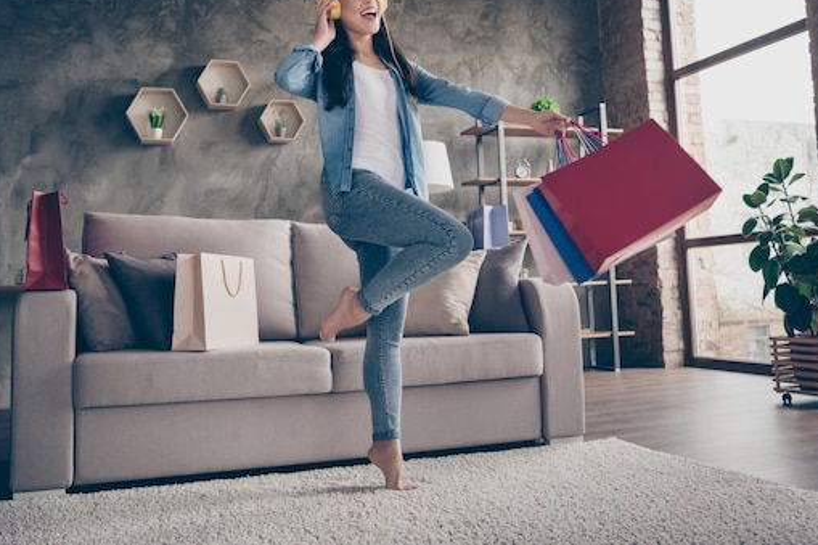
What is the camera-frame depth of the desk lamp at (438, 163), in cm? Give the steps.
Edge pixels: (433, 140), (441, 193)
Real size parallel to the image plane ~ 31.2 cm
Size in the image = sqrt((441 - 433)**2 + (193 - 140)**2) = 54 px
Focal length ~ 800 px
Depth = focal length * real size / size in the image = 800 * 31.2 / 54 = 462.2 cm
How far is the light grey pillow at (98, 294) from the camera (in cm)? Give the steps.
Edge pixels: (89, 255), (106, 351)
Real size parallel to the image plane ~ 31.0 cm
Size in the image = sqrt((106 - 89)**2 + (351 - 255)**2) = 97 px
Depth = focal length * real size / size in the image = 800 * 31.0 / 97 = 255.7 cm
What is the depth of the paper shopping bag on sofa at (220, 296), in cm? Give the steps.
Edge pixels: (213, 253), (213, 350)
Real size parallel to the image plane ~ 29.5 cm
Size in the image = 350 - 253 = 97 px
Depth = focal length * real size / size in the image = 800 * 29.5 / 97 = 243.3 cm
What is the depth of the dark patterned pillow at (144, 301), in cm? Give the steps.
Edge pixels: (146, 258), (146, 348)
Real size parallel to the image plane ~ 29.1 cm
Size in the image = 348 - 258 = 90 px
Depth = focal length * real size / size in the image = 800 * 29.1 / 90 = 258.7 cm
